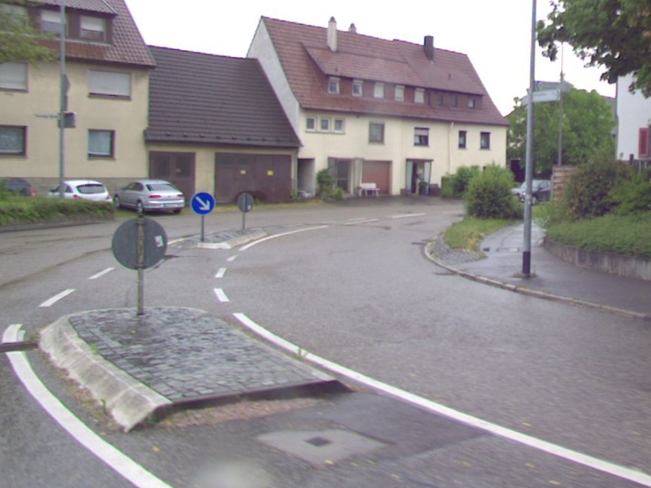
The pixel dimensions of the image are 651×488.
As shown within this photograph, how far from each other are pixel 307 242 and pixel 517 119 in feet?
142

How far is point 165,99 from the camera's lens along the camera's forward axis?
4255 centimetres

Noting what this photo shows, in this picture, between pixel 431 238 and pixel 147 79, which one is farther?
pixel 147 79

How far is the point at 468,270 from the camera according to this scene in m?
17.1

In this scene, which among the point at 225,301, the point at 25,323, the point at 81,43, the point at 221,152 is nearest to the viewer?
the point at 25,323

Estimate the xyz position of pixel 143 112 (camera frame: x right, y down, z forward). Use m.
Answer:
(-8.81, -6.42, 39.97)

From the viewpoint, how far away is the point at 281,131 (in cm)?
4507

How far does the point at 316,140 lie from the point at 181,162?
8.25 metres

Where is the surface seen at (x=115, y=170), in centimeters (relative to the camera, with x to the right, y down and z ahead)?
(-990, -354, 3956)

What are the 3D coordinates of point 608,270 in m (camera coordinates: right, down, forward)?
(5.72, 0.57, 14.92)

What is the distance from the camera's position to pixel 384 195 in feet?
162

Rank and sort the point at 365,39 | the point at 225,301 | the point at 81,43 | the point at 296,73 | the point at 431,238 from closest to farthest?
the point at 225,301, the point at 431,238, the point at 81,43, the point at 296,73, the point at 365,39

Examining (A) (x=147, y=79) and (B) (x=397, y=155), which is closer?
(A) (x=147, y=79)

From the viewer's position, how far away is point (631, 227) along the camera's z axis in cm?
1556

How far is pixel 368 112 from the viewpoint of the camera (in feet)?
156

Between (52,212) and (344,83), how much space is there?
24754 millimetres

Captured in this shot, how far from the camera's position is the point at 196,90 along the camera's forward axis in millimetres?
44061

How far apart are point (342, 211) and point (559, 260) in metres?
23.1

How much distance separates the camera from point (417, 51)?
2171 inches

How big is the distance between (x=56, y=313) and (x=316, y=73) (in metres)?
38.4

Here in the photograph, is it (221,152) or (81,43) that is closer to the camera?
(81,43)

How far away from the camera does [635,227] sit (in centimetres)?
1546

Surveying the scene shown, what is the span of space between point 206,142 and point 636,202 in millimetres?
28693
